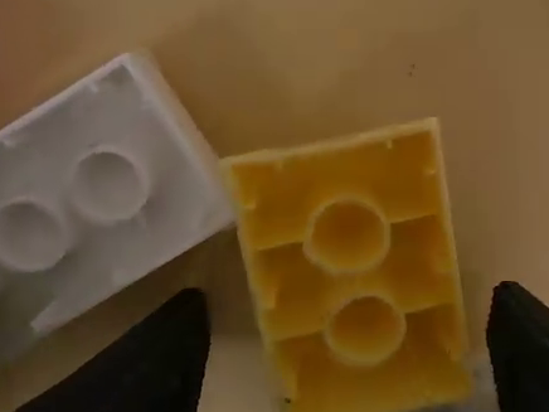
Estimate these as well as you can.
Q: How long is a straight line from the fingertips to the white brick seen at x=87, y=193? (Unit: millimeters)
A: 52
Q: What is the fingertip distance to the upturned yellow brick seen at x=353, y=268? (Unit: millimeters)
A: 20
